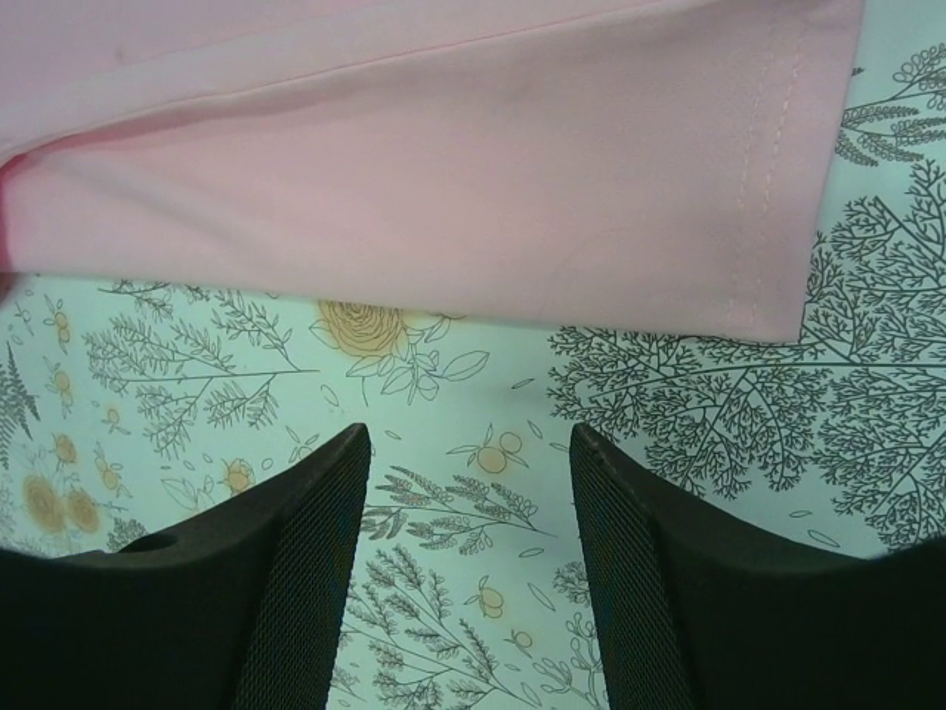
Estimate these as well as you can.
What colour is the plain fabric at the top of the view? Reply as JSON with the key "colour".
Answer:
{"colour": "pink"}
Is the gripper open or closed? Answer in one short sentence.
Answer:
The gripper is open.
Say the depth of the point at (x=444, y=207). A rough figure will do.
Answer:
199 mm
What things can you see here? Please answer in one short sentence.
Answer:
A piece of fabric lies on a surface printed with plants and flowers, with two gripper fingers in front.
